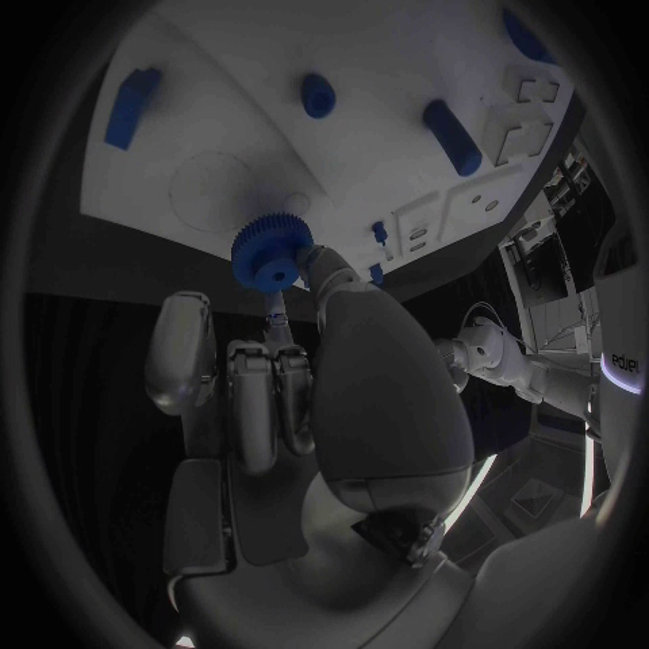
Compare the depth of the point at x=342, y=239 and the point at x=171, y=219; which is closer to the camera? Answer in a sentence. It's the point at x=171, y=219.
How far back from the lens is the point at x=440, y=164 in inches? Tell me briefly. Roughly 4.5 inches from the viewpoint.
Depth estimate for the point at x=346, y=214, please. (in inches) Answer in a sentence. I'd estimate 6.3 inches.
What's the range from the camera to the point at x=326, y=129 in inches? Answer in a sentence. The camera is 2.9 inches from the point at x=326, y=129.
